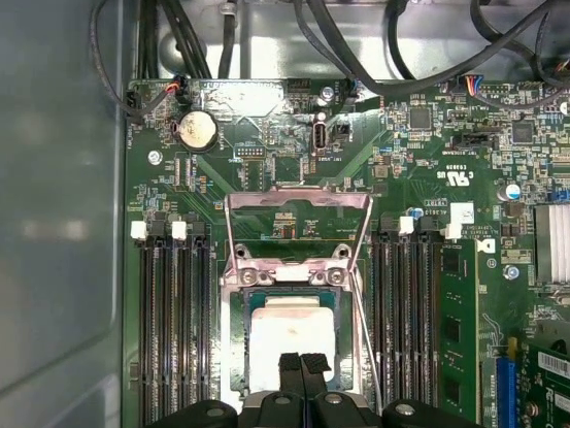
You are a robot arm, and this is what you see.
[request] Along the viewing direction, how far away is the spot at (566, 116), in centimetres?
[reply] 23.3 cm.
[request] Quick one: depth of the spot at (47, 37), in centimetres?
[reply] 14.6 cm.
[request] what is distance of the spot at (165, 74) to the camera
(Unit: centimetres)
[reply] 24.2 cm.
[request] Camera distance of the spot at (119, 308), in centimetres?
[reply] 21.3 cm.
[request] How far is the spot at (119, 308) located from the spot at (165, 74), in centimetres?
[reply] 13.7 cm.
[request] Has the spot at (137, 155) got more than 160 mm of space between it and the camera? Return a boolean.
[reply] True
